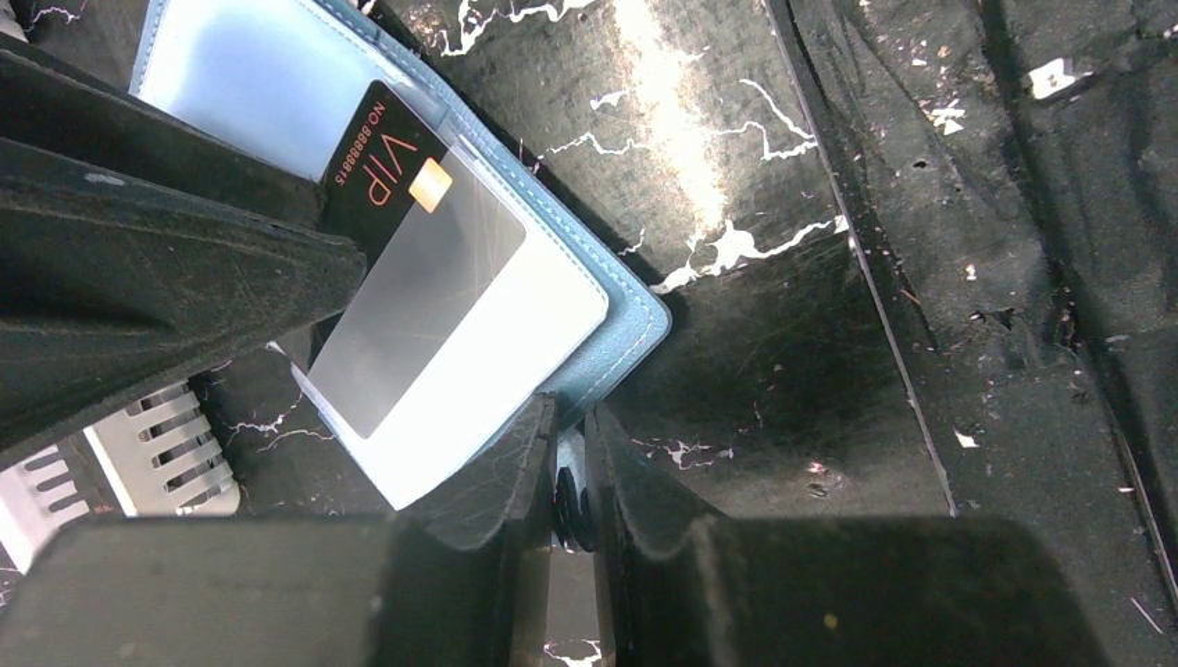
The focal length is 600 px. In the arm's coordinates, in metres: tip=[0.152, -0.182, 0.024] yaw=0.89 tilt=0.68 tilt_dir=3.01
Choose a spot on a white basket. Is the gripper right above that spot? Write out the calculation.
White basket: pixel (157, 448)
Where the gripper would land: (568, 410)
Offset right in the image ≈ -0.149 m
Offset up in the image ≈ -0.036 m
Image right, in the arm's axes = (cos(yaw), sin(yaw)) = (cos(0.89), sin(0.89)) = (0.629, 0.777)
Image up, in the arm's axes = (-sin(yaw), cos(yaw)) = (-0.777, 0.629)
Move = offset right × image right + offset up × image up = -0.149 × (0.629, 0.777) + (-0.036) × (-0.777, 0.629) = (-0.066, -0.138) m
Target = tip + move = (0.152, -0.182) + (-0.066, -0.138) = (0.086, -0.320) m
Length of the move = √((-0.066)² + (-0.138)²) = 0.153 m
Lined up (within 0.02 m)? 0.153 ≥ 0.02, so no
